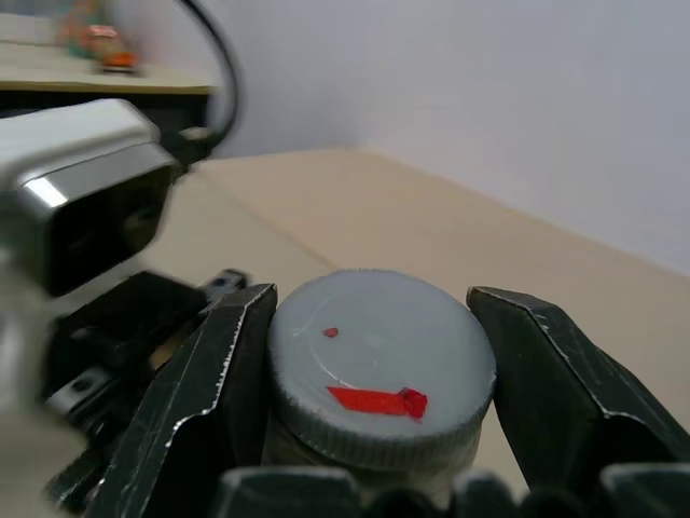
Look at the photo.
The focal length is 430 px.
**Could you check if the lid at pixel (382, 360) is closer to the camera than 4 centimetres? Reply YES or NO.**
NO

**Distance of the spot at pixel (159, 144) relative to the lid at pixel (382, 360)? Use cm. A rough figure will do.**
10

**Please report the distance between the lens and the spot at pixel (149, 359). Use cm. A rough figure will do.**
14

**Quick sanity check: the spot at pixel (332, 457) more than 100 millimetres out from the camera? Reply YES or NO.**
NO

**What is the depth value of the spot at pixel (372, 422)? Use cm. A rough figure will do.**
7

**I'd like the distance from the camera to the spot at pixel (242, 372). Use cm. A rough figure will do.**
7

